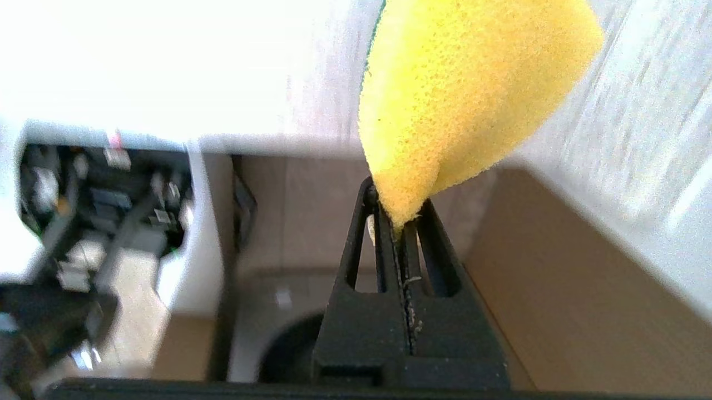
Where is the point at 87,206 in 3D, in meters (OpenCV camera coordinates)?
(-0.581, 0.012, 0.763)

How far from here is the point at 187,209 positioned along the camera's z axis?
0.920 m

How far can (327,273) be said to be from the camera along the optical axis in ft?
4.042

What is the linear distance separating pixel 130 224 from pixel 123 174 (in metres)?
0.112

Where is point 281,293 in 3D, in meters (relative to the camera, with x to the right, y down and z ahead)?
(-0.243, 0.299, 1.153)

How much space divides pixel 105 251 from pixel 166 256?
20.5cm

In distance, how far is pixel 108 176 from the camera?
769 millimetres

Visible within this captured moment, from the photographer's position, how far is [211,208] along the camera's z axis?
2.694 feet

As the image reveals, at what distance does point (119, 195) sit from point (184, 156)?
17.0cm

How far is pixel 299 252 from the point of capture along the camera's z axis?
46.89 inches

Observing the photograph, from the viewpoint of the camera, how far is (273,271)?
1.189 meters

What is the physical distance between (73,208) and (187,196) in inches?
9.23

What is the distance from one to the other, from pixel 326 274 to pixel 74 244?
2.333ft

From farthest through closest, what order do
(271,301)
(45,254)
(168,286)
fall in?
1. (271,301)
2. (168,286)
3. (45,254)

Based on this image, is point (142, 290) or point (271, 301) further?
point (271, 301)

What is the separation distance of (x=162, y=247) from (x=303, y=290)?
448mm

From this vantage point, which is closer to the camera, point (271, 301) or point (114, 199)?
point (114, 199)

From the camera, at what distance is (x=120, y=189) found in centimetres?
78.1

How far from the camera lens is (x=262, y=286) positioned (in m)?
1.161

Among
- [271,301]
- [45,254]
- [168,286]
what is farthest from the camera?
[271,301]

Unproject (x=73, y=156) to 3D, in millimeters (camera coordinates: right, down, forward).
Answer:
(-599, -94, 748)

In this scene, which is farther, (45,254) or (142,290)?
(142,290)

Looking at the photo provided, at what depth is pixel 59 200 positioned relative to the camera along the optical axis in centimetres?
77.5
